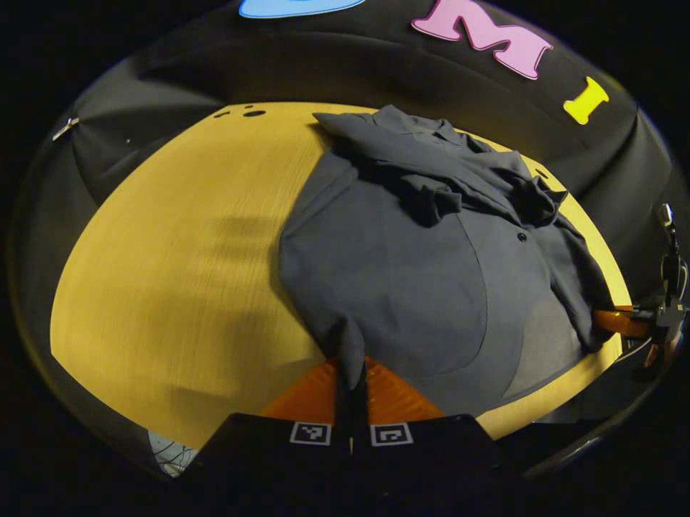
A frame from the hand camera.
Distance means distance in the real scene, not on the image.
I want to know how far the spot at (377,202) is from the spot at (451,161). 13.1cm
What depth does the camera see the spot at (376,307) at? 15.7cm
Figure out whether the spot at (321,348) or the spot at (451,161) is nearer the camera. the spot at (321,348)
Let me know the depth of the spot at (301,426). 6.1cm
